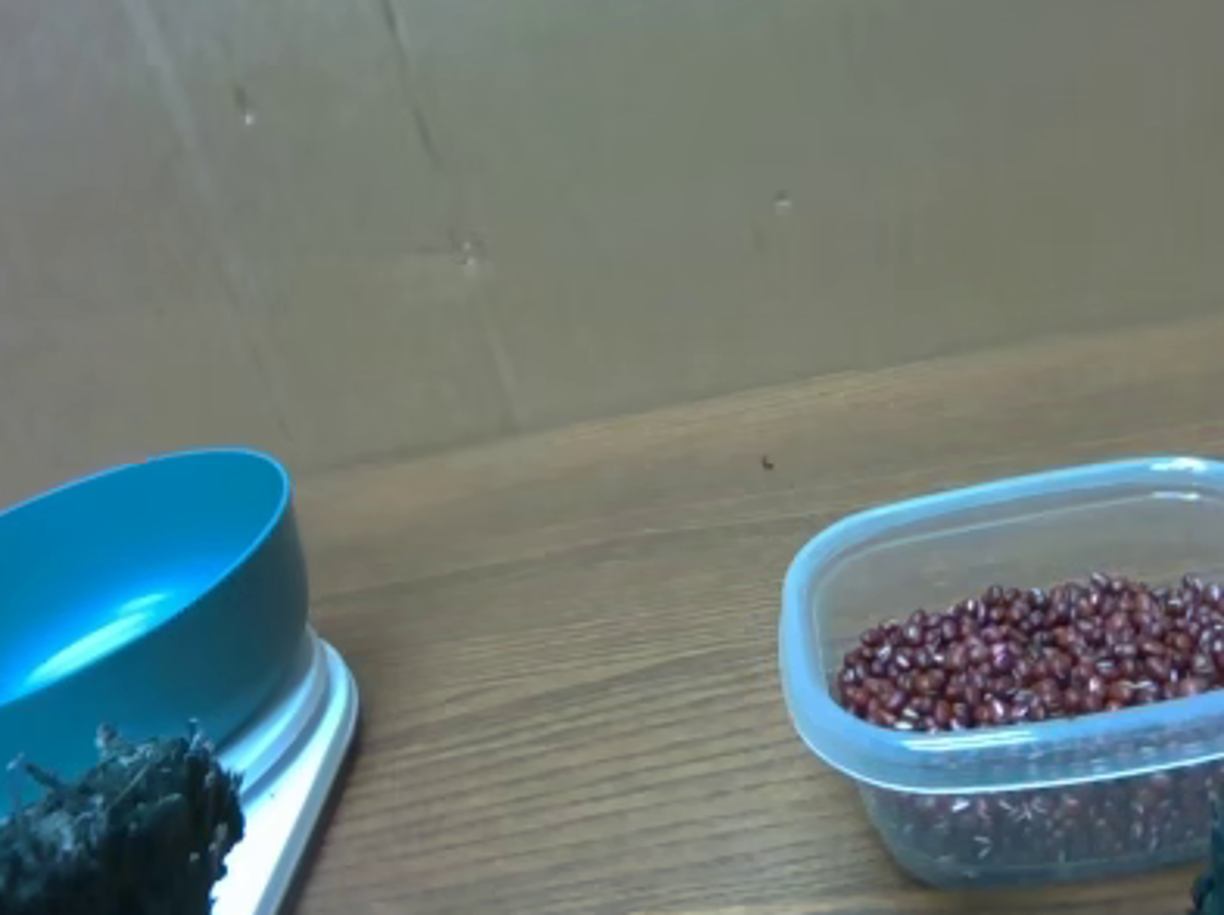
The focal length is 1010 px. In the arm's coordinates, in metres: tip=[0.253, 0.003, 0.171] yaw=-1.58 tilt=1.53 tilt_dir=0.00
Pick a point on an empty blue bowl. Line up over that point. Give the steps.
Empty blue bowl: pixel (45, 630)
Spot straight below the gripper: below the image
Error right in the image ≈ -0.315 m
Error up in the image ≈ 0.257 m
Image right, in the arm's axes = (cos(yaw), sin(yaw)) = (cos(-1.58), sin(-1.58)) = (-0.009, -1.000)
Image up, in the arm's axes = (-sin(yaw), cos(yaw)) = (1.000, -0.009)
Move = error right × image right + error up × image up = -0.315 × (-0.009, -1.000) + 0.257 × (1.000, -0.009) = (0.260, 0.313) m
New position = tip + move = (0.253, 0.003) + (0.260, 0.313) = (0.513, 0.316) m
Distance to move = √(0.260² + 0.313²) = 0.407 m
Already lined up (within 0.02 m)? 0.407 ≥ 0.02, so no
